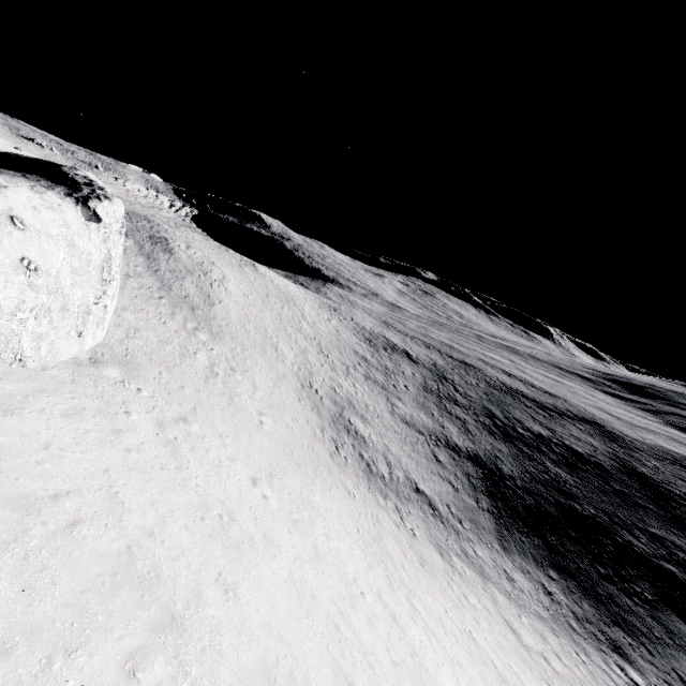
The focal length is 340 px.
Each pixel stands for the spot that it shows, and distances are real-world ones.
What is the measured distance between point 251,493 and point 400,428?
28.4 meters

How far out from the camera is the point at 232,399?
24906 millimetres

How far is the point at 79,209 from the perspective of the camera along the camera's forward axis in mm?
15078

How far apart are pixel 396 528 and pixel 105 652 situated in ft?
76.4

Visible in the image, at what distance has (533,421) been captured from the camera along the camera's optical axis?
62.7 m

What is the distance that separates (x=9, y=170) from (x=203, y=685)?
19182 millimetres

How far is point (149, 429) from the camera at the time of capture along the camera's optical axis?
1490 centimetres

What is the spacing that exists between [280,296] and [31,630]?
51.2 metres

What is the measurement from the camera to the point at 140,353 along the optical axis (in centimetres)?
2084

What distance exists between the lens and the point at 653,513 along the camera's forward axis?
44500 mm

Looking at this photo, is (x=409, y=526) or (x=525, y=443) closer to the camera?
(x=409, y=526)

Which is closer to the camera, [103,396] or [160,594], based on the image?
[160,594]

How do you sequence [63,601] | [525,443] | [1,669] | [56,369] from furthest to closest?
[525,443] → [56,369] → [63,601] → [1,669]

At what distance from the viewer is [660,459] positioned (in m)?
62.7

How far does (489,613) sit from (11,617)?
2656 centimetres

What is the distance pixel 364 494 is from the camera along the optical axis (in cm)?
2798

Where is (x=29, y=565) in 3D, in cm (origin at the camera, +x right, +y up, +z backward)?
(-613, -435, -671)

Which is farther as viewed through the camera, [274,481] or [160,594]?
[274,481]

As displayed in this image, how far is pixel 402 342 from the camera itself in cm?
7938

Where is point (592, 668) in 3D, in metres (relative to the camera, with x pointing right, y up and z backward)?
(16.67, -21.75, -22.94)

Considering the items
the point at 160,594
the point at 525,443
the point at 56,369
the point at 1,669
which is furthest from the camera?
the point at 525,443

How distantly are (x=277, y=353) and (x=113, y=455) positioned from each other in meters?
26.4

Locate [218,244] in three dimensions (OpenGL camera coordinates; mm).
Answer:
(-21025, 16513, -57750)
